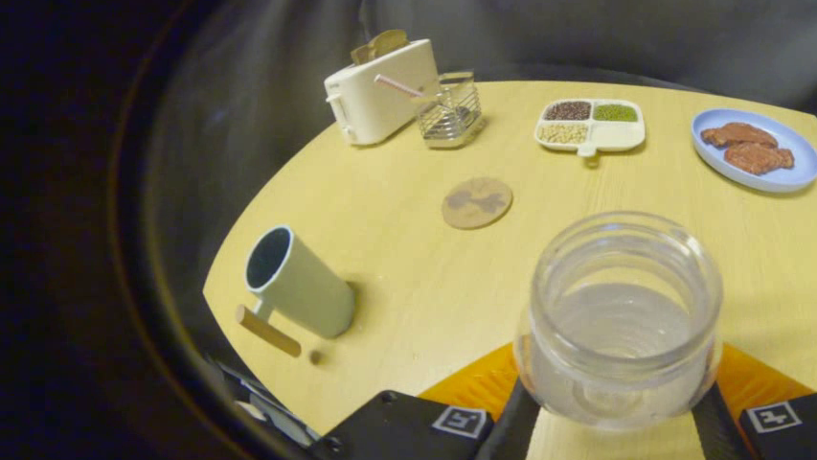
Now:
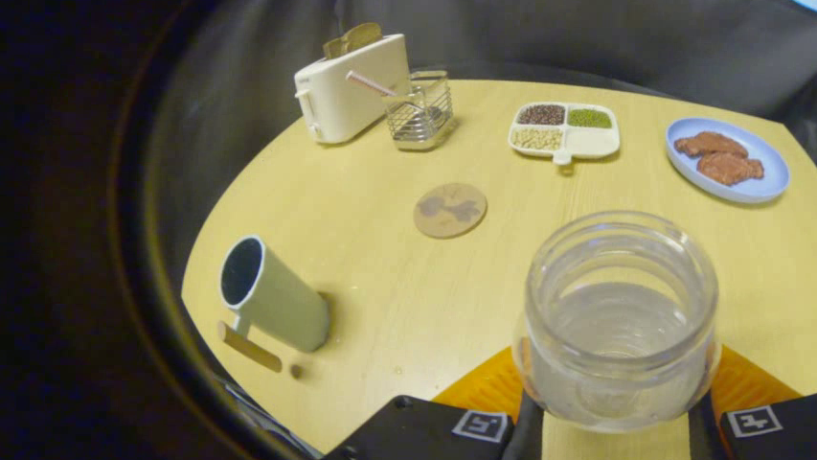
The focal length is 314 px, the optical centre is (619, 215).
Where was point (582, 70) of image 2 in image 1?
[609, 68]
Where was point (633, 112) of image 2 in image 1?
[659, 106]
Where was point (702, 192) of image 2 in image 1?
[730, 181]
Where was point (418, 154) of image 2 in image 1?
[447, 152]
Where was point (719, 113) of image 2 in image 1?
[747, 104]
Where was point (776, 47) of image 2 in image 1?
[799, 36]
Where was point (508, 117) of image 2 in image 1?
[535, 114]
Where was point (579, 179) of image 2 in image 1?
[605, 171]
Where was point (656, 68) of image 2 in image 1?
[682, 63]
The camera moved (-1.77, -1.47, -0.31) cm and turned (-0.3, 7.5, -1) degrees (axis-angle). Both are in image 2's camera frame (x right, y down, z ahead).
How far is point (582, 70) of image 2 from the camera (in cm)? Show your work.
Same point in image 1: (609, 68)
Lens distortion: too large to triangulate
Depth by eye ≈ 68.3 cm
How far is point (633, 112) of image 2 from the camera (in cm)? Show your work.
Same point in image 1: (659, 106)
Lens distortion: too large to triangulate
Depth by eye ≈ 52.1 cm
